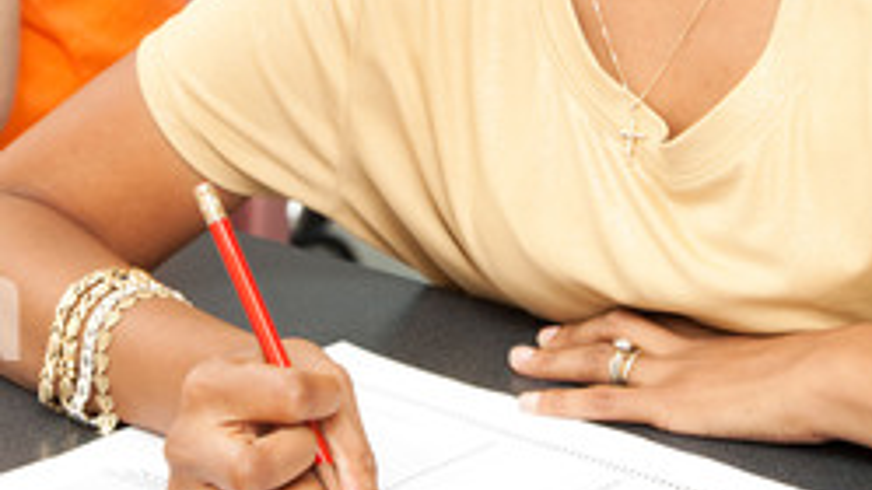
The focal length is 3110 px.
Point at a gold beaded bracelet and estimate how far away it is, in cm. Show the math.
Location: (92, 344)
Edges: (64, 411), (120, 271)
Size in pixels = sqrt((120 - 64)^2 + (411 - 271)^2) = 151 px
True size: about 6.8 cm
Distance = focal length * true size / size in pixels = 3110 * 6.8 / 151 = 140.1 cm
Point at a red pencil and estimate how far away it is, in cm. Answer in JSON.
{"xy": [257, 313], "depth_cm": 128.3}
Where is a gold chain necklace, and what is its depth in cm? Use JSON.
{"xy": [691, 22], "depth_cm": 144.6}
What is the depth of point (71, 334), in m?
1.406
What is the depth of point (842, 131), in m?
1.388
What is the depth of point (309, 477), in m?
1.261
